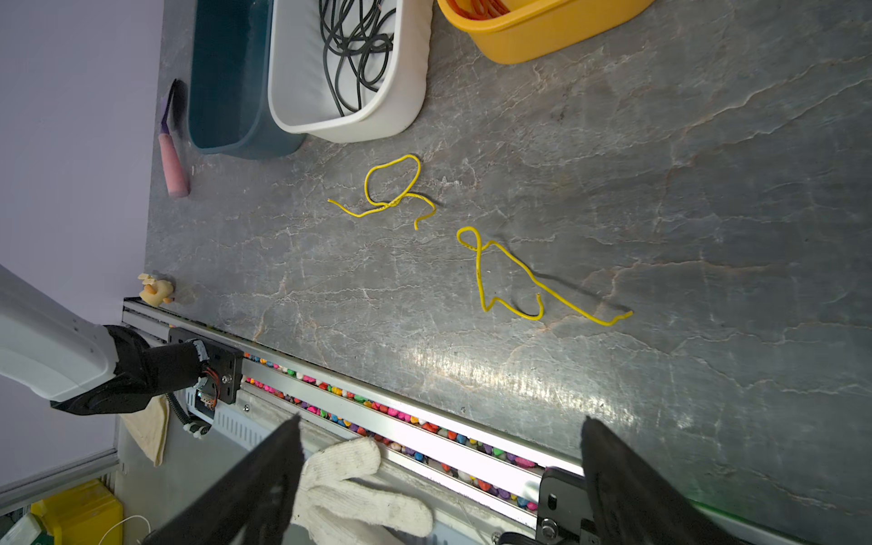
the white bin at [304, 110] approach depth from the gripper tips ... 30.8cm
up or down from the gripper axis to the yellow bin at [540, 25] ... up
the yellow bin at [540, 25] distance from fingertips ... 23.3cm
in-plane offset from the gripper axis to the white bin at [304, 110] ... left by 14.5cm and up by 7.6cm
